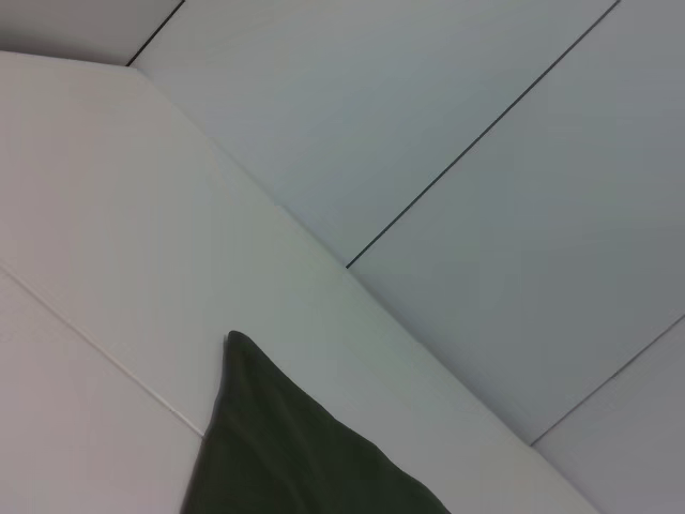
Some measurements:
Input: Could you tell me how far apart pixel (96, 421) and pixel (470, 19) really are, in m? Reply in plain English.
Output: About 0.717 meters.
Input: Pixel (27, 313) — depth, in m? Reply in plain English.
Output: Around 0.301 meters.
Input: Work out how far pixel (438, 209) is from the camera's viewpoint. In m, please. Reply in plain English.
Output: About 0.888 meters from the camera.
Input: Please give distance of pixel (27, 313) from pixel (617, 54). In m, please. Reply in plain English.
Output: Roughly 0.767 meters.
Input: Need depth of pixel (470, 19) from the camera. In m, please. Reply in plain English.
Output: 0.828 meters from the camera.
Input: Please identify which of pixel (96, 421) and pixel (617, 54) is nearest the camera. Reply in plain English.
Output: Pixel (96, 421) is closer to the camera.
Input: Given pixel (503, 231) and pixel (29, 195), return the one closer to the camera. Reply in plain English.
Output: Pixel (29, 195).
